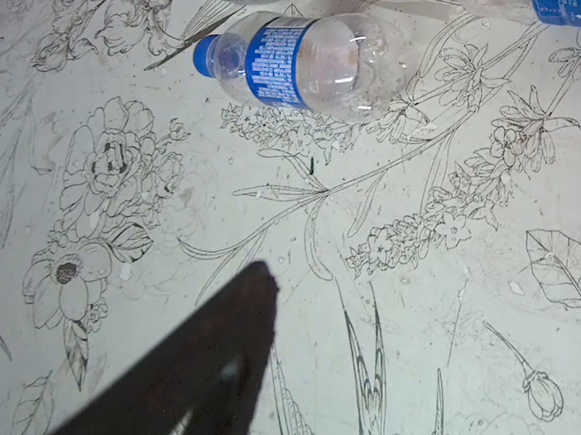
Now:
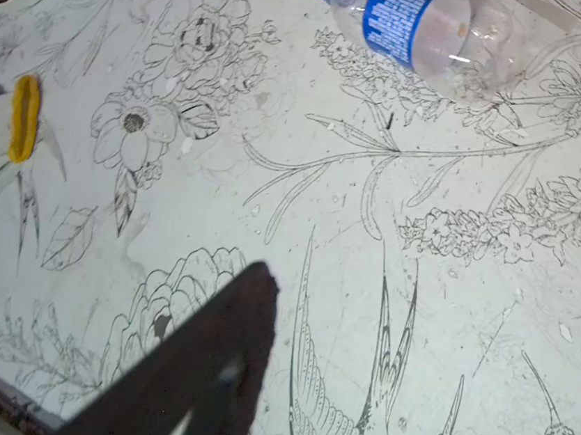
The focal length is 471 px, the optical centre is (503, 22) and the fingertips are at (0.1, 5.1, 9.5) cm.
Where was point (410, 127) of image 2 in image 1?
[331, 163]
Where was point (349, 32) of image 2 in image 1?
[245, 98]
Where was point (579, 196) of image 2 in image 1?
[495, 162]
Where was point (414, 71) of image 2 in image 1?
[314, 110]
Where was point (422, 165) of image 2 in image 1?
[351, 193]
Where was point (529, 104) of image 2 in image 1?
[430, 98]
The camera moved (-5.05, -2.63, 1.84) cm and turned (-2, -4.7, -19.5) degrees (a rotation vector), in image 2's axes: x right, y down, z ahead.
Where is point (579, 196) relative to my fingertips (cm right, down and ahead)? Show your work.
Match in image 1: (495, 162)
Lens distortion: small
With the camera's turn undone = (495, 162) rotated by (2, 4.7, 19.5) degrees = (490, 140)
Disparity in x = 490 − 579 = -89 px
Pixels from centre = 490 − 503 = -13 px
Depth = (focal length × move right − pixels from centre × move ahead) ÷ disparity = (471 × (-5.05) − (-13) × 1.84) ÷ (-89) = (-2378.55 − (-23.92)) ÷ (-89) = -2354.63 ÷ (-89) = 26.5 cm
Right of the camera ≈ 4.3 cm
Down from the camera ≈ 9.1 cm
From the fingertips = (right, down, depth) − fingertips = (4.3, 9.1, 26.5) − (0.1, 5.1, 9.5) = (4.2, 4.0, 17.0) cm
Between the fingers? no
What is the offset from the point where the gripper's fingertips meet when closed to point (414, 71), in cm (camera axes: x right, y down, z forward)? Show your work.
Match in image 1: (314, 110)
Lens distortion: small
With the camera's turn undone = (314, 110) rotated by (2, 4.7, 19.5) degrees = (342, 32)
Disparity in x = 342 − 414 = -72 px
Pixels from centre = 342 − 503 = -161 px
Depth = (focal length × move right − pixels from centre × move ahead) ÷ disparity = (471 × (-5.05) − (-161) × 1.84) ÷ (-72) = (-2378.55 − (-296.24)) ÷ (-72) = -2082.31 ÷ (-72) = 28.9 cm
Right of the camera ≈ -5.5 cm
Down from the camera ≈ 2.8 cm
From the fingertips = (right, down, depth) − fingertips = (-5.5, 2.8, 28.9) − (0.1, 5.1, 9.5) = (-5.6, -2.3, 19.4) cm
Between the fingers? no
